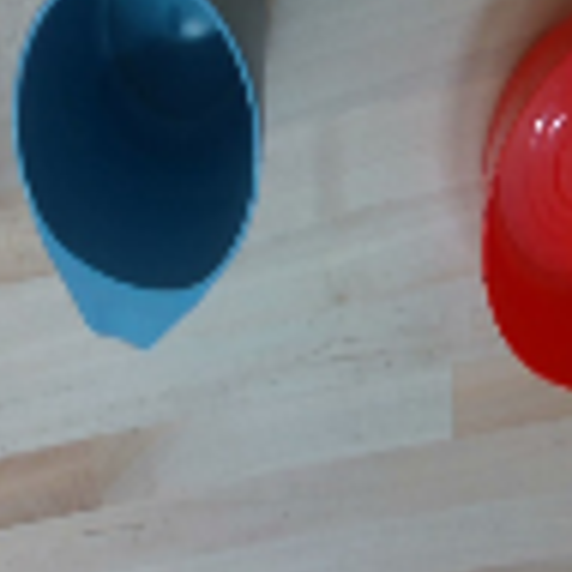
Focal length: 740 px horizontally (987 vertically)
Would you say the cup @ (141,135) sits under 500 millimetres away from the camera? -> yep
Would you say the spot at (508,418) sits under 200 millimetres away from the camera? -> nope
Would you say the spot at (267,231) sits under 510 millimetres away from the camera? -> yep
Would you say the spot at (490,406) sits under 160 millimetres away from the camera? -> nope
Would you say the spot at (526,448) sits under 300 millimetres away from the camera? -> nope
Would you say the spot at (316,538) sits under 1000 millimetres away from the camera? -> yep
